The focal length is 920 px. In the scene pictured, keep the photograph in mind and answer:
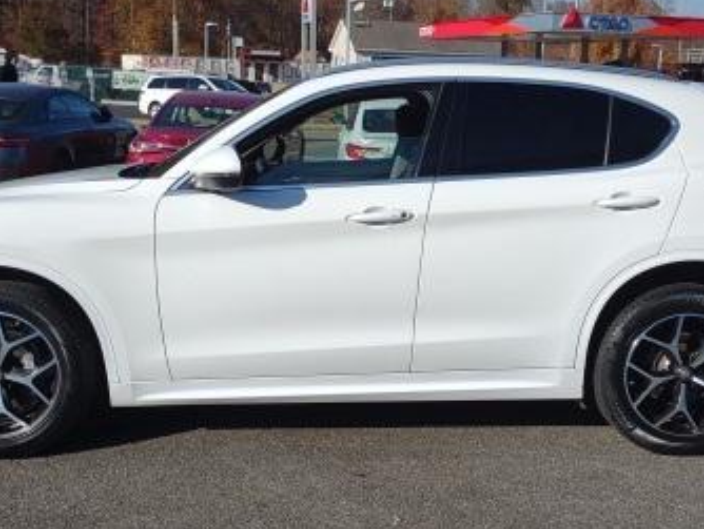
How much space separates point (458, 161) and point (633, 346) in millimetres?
1152

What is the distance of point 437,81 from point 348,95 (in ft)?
1.34

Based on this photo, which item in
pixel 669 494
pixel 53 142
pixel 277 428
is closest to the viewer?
pixel 669 494

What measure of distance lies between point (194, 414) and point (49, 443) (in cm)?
78

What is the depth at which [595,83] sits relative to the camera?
4203mm

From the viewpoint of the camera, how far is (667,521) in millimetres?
3555

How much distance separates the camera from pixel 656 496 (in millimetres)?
3768

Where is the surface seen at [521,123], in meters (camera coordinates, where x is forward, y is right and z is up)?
(4.12, 0.77, 0.64)

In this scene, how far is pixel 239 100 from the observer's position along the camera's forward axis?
12378 millimetres

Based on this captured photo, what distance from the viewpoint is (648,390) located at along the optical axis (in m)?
4.13

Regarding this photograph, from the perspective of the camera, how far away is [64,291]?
13.5 feet

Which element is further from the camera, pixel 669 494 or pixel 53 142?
pixel 53 142

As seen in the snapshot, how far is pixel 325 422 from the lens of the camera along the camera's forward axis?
14.9ft

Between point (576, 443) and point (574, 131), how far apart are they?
146 centimetres

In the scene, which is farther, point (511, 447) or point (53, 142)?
point (53, 142)

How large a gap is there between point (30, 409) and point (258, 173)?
145cm

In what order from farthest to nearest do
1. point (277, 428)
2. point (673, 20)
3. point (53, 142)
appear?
point (673, 20) → point (53, 142) → point (277, 428)

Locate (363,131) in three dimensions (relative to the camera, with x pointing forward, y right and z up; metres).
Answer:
(4.38, 0.06, 0.63)

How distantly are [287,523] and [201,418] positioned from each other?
3.94ft

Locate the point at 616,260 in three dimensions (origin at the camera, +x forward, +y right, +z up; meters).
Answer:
(4.04, 1.18, 0.02)

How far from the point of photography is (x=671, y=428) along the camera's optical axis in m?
4.17

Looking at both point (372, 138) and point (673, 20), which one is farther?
point (673, 20)

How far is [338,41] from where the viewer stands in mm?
69340
